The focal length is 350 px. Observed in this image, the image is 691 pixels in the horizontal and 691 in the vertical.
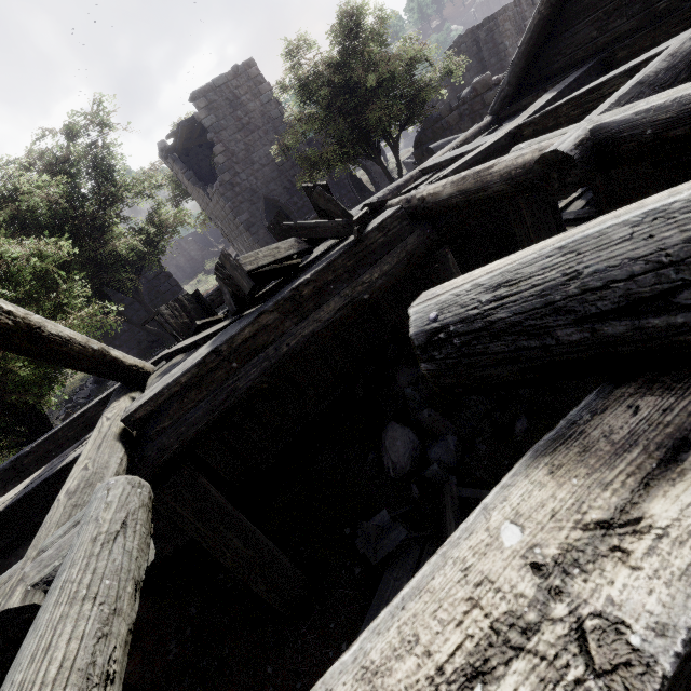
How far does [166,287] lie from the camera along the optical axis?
704 inches

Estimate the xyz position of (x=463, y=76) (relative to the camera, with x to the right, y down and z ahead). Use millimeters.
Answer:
(7298, -16629, 21328)

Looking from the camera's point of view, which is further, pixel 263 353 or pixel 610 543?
pixel 263 353

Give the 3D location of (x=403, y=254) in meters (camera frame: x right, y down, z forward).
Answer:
(0.80, -1.27, 4.80)

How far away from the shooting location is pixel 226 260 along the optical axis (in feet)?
13.4

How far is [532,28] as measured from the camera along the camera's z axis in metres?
6.17

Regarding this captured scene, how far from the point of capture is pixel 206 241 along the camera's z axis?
59094mm

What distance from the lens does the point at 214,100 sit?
703 inches

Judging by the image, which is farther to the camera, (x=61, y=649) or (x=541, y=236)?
(x=541, y=236)

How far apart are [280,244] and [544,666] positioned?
442 centimetres

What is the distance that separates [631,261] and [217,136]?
71.0 ft

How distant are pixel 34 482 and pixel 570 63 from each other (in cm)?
1024

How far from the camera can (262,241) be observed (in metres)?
19.9

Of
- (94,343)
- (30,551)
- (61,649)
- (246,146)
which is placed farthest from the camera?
(246,146)

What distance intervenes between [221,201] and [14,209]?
11609 mm

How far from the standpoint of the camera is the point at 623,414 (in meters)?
0.85

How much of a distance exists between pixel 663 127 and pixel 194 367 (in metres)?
4.55

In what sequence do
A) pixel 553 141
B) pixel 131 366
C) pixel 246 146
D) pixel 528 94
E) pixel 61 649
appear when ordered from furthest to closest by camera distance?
pixel 246 146 → pixel 528 94 → pixel 131 366 → pixel 553 141 → pixel 61 649

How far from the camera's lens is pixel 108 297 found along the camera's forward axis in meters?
12.6

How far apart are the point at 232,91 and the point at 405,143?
64.2 meters

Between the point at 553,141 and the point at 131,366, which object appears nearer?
the point at 553,141

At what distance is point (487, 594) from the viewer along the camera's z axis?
0.70 metres

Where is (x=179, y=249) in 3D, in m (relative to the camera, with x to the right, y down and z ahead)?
(-23.56, -13.59, 49.12)
